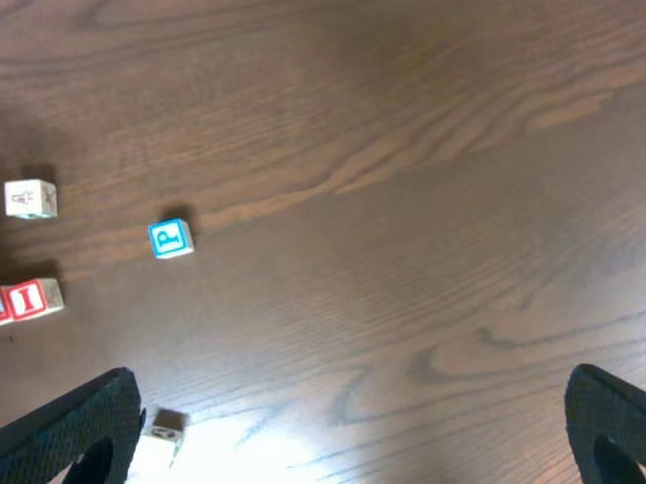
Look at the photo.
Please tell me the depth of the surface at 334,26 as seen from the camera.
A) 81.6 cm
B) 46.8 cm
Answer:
B
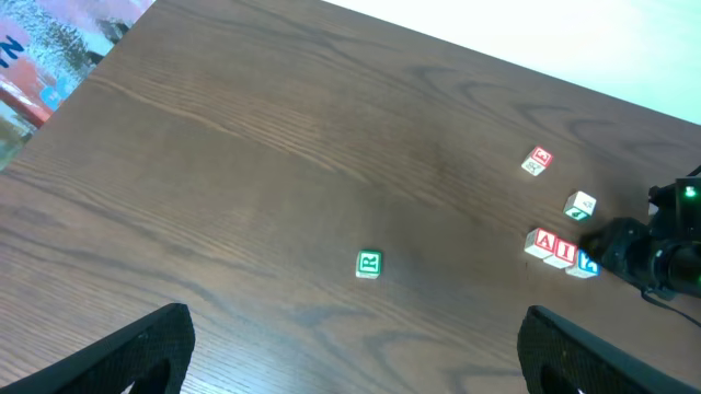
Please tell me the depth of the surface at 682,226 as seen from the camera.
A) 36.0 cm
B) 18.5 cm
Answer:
A
